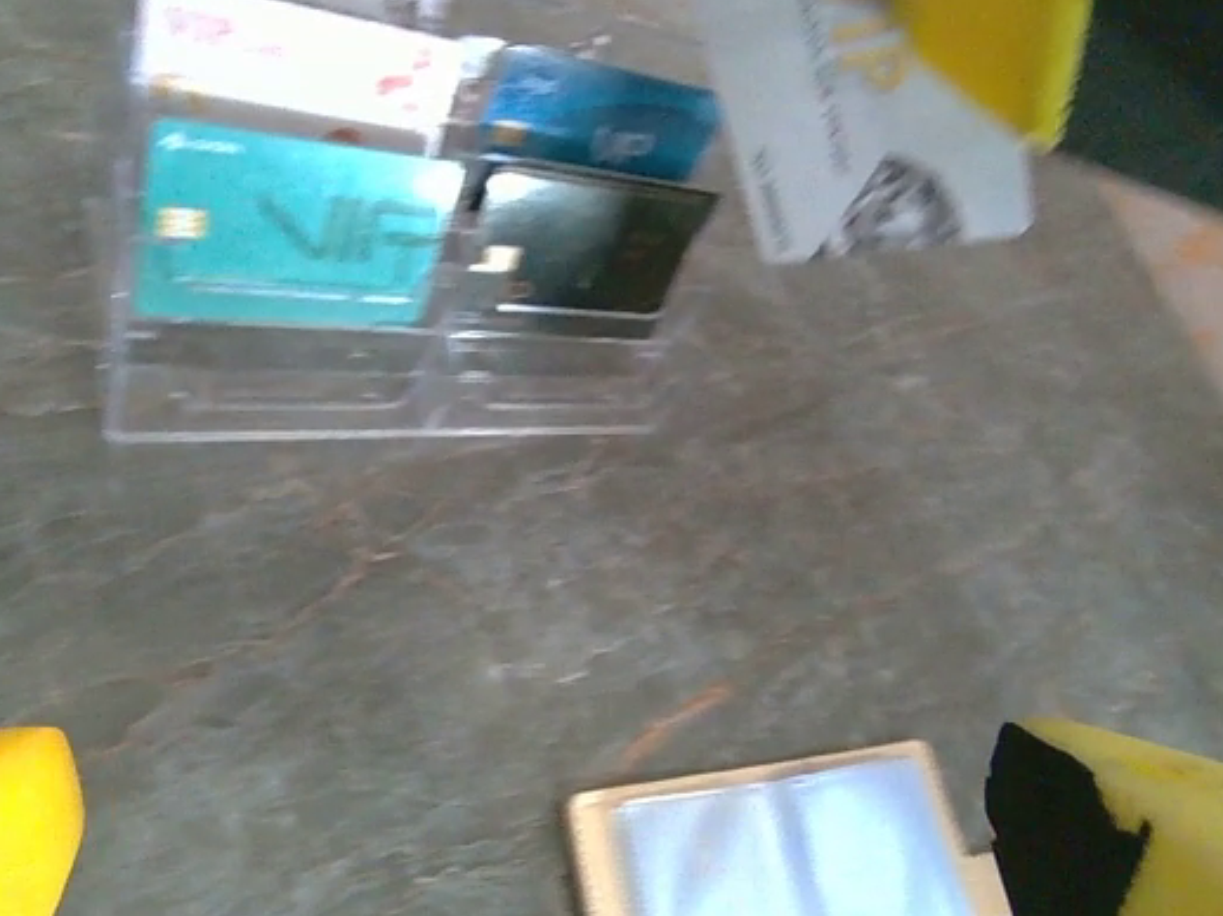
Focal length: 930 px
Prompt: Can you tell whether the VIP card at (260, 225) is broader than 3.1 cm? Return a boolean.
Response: true

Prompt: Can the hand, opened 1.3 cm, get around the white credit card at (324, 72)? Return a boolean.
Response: false

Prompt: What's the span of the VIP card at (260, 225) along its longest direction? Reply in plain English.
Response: 8.5 cm end to end.

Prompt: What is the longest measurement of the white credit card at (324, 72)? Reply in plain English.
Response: Around 8.5 cm, longest side.

